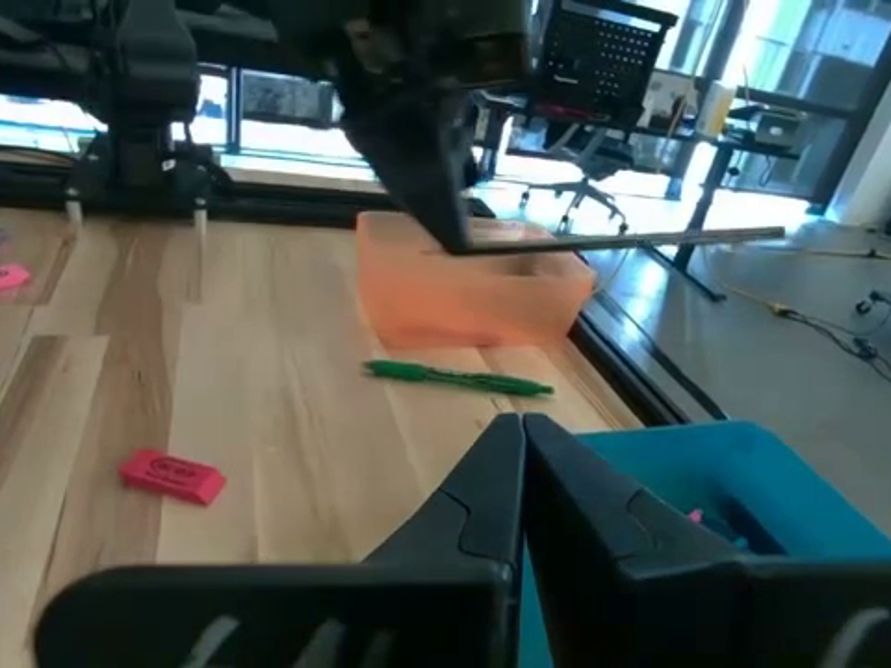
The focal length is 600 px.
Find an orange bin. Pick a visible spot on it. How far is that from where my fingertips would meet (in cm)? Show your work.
Where the fingertips would meet: pixel (527, 438), depth ≈ 10.9 cm
Orange bin: pixel (444, 303), depth ≈ 46.2 cm
Ahead = object depth − fingertip depth = 46.2 − 10.9 = 35.3 cm
Right of the fingertips ≈ -3.0 cm
Down from the fingertips ≈ -4.4 cm
Straight-line distance = √(ahead² + right² + down²) = √(35.3² + (-3.0)² + (-4.4)²) = 35.7 cm
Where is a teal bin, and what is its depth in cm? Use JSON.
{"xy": [715, 466], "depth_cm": 35.6}
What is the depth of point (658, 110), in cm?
259.4
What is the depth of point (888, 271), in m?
4.111
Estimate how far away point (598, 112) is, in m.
2.403
